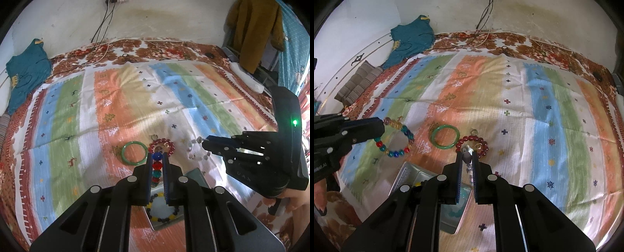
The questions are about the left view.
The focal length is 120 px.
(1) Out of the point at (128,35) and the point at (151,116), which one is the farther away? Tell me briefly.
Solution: Looks like the point at (128,35).
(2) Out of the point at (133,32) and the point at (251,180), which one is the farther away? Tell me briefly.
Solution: Looks like the point at (133,32).
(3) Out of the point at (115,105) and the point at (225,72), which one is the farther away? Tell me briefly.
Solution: Looks like the point at (225,72).
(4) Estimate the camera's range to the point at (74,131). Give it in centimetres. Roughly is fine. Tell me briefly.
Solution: 31cm or so.
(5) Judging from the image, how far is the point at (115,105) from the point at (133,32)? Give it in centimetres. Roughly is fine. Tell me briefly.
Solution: Just about 75cm.
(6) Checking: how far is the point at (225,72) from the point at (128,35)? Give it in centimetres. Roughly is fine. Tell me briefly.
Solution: roughly 84cm
